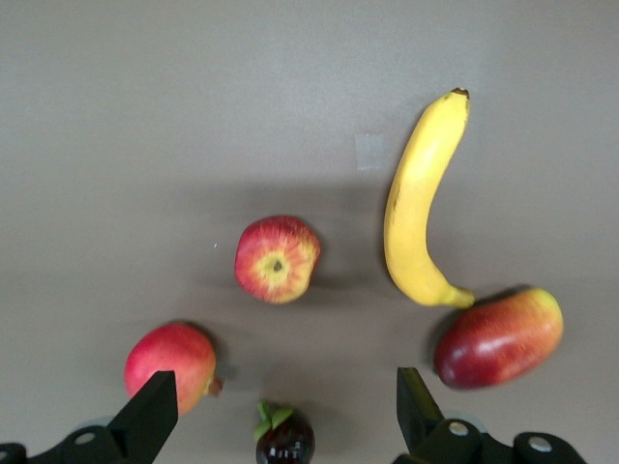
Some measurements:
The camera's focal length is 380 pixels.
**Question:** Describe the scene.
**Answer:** Several pieces of fruit, including a banana and a red and yellow apple, are spread out on a plain grey surface. Two black gripper fingers reach in from the bottom corners, and a small dark fruit with green leaves sits between them.

**Question:** How far off is the point at 284,440 from whoever took this picture in m?
**Answer:** about 0.35 meters

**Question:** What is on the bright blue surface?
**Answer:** The surface is grey; fruit is on it.

**Question:** How far is the banana at 422,208 from where the picture was taken in m?
**Answer:** about 0.30 meters

**Question:** What depth would a depth sensor at the camera report for the apple at 277,259 in m?
**Answer:** about 0.29 meters

**Question:** From where this photo was taken, how far away is the mango-like fruit at 498,336 in m?
**Answer:** about 0.31 meters

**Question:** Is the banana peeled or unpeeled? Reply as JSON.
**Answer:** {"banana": "unpeeled"}

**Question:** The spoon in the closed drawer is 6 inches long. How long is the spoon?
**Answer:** 6 inches

